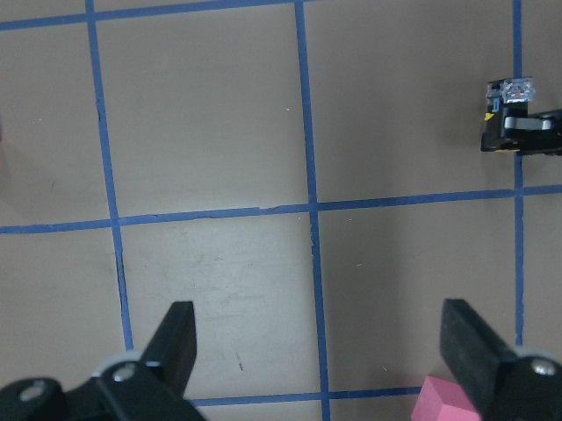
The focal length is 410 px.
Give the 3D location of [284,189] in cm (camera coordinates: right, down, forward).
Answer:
(-0.5, -2.4, 48.5)

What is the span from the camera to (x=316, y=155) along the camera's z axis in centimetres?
47.9

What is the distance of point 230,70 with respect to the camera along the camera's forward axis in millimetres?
471

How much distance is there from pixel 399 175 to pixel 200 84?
0.253m

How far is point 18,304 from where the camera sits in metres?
0.508

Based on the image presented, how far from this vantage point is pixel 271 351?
0.507 metres

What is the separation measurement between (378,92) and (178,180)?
25.3cm

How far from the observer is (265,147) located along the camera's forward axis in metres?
0.480

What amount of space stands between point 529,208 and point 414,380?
24.9 cm

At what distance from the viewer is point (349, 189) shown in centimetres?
48.3

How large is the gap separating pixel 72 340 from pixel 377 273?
0.387m

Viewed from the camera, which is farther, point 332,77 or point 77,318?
point 77,318

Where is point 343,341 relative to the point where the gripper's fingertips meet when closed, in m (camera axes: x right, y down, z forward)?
(0.057, 0.124, 0.344)

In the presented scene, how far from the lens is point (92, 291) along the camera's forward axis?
504mm

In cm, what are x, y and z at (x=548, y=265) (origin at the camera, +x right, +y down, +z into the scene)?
(30.9, 6.7, 48.6)

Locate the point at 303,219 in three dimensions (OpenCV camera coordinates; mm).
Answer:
(18, 13, 488)

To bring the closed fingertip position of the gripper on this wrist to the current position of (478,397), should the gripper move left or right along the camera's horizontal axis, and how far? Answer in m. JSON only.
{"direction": "right", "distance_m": 0.042}

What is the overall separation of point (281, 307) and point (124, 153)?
0.263 meters

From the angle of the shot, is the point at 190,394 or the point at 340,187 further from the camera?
the point at 190,394

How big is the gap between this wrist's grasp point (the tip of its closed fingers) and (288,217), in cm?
33.0

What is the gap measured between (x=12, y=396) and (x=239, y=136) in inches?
16.10

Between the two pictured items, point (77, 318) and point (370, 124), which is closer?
point (370, 124)

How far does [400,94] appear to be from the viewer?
0.469 metres

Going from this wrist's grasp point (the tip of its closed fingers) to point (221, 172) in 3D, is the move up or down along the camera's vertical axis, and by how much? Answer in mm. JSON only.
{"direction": "up", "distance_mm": 82}

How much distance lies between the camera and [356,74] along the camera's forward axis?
46.8cm
